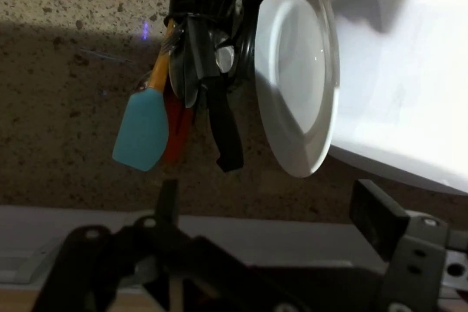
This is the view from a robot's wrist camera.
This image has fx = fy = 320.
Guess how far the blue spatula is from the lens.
around 357 millimeters
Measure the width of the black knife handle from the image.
around 29 millimeters
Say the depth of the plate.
around 341 millimeters
